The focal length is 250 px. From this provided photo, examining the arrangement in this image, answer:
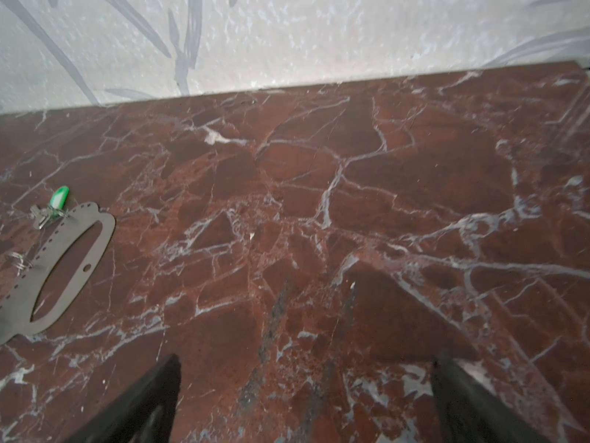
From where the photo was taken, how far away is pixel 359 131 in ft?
0.945

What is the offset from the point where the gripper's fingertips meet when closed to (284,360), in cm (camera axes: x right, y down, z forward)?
(-0.9, 4.1, 8.2)

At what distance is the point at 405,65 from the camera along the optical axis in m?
0.352

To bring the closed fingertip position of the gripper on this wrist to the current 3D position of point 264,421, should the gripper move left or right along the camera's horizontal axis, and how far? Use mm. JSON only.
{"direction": "left", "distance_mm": 21}

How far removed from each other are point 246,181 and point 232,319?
5.51 inches

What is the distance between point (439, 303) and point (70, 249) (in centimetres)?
36.1

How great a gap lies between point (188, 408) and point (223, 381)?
27 mm

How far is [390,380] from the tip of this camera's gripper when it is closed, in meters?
0.097

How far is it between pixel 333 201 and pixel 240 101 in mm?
229

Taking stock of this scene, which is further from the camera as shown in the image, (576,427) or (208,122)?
(208,122)

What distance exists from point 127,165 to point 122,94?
0.758ft

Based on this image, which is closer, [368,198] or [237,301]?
[237,301]

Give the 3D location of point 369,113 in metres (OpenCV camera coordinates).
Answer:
(0.091, -0.123, 0.302)

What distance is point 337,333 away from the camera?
17.8 centimetres

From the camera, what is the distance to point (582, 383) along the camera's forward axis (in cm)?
13.8

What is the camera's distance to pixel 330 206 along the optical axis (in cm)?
23.9

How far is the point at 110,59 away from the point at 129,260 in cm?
37.4

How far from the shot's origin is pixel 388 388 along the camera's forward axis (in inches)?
6.09

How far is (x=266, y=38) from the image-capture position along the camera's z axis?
36.4 cm

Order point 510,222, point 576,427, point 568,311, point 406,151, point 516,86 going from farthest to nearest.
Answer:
point 516,86
point 406,151
point 510,222
point 568,311
point 576,427

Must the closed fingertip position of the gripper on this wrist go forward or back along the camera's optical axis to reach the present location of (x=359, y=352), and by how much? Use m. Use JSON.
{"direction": "forward", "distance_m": 0.075}

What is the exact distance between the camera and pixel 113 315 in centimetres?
22.2

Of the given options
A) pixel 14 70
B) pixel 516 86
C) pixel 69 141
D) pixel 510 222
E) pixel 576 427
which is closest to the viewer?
pixel 576 427

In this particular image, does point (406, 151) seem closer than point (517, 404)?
No

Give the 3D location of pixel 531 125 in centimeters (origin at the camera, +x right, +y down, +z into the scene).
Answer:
(23.9, -9.1, 24.5)

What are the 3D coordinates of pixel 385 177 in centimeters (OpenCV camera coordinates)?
(9.0, -4.0, 24.4)

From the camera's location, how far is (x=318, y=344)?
0.578ft
